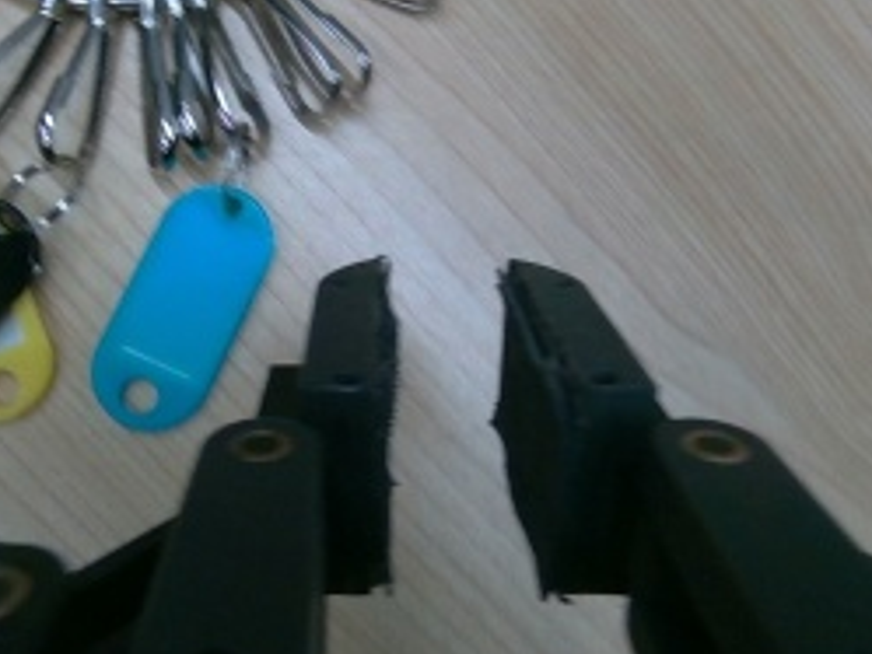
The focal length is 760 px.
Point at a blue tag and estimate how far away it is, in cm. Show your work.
Position in the image: (183, 299)
Opposite edges: (126, 423), (244, 189)
Size in the image = √((244 − 126)² + (423 − 189)²) = 262 px
True size ≈ 4.8 cm
Distance from the camera = focal length × true size / size in the image = 760 × 4.8 / 262 = 13.9 cm
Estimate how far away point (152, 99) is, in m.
0.144
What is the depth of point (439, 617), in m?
0.141
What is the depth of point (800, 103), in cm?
16.3
